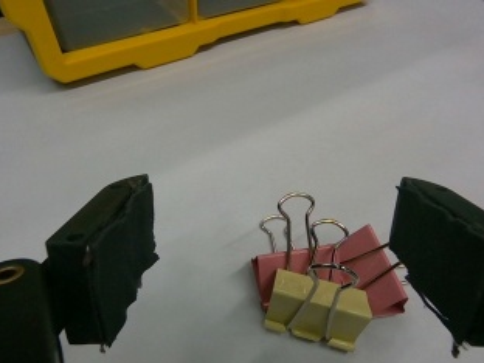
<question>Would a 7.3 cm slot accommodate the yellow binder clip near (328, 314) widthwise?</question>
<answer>Yes</answer>
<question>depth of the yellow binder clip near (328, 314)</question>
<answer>Somewhere near 5.7 in.</answer>
